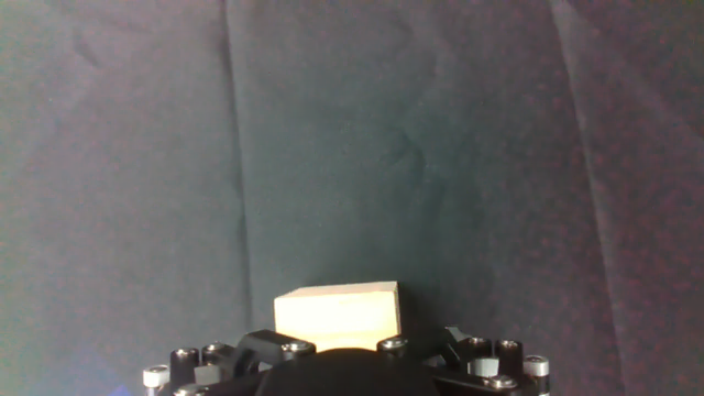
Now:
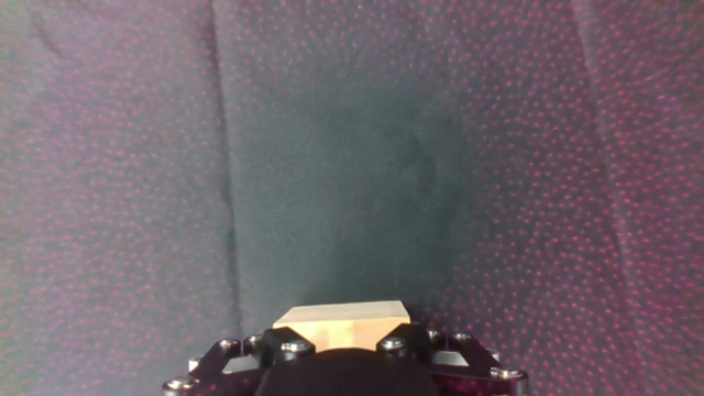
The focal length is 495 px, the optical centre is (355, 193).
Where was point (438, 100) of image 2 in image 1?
[427, 100]
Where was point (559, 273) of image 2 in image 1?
[541, 258]
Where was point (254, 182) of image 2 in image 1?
[262, 175]
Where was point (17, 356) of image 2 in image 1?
[56, 328]
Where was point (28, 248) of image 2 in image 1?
[67, 233]
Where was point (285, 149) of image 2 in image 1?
[289, 145]
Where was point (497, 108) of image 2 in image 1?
[481, 106]
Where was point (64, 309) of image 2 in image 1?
[97, 287]
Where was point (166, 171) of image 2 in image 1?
[186, 165]
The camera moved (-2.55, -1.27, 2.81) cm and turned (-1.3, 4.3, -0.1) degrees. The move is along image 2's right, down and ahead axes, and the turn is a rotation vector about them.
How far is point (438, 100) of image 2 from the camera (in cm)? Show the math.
Same point in image 1: (427, 100)
Lens distortion: small
Corrected for the turn = (427, 100) rotated by (1.3, -4.3, 0.1) degrees = (390, 89)
Disparity in x = 390 − 438 = -48 px
Pixels from centre = 390 − 355 = 35 px
Depth = (focal length × move right − pixels from centre × move ahead) ÷ disparity = (495 × (-2.55) − 35 × 2.81) ÷ (-48) = (-1262.25 − 98.35) ÷ (-48) = -1360.6 ÷ (-48) = 28.3 cm
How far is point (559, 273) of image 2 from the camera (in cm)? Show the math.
Same point in image 1: (541, 258)
Lens distortion: small
Corrected for the turn = (541, 258) rotated by (1.3, -4.3, 0.1) degrees = (499, 245)
Disparity in x = 499 − 559 = -60 px
Pixels from centre = 499 − 355 = 144 px
Depth = (focal length × move right − pixels from centre × move ahead) ÷ disparity = (495 × (-2.55) − 144 × 2.81) ÷ (-60) = (-1262.25 − 404.64) ÷ (-60) = -1666.89 ÷ (-60) = 27.8 cm
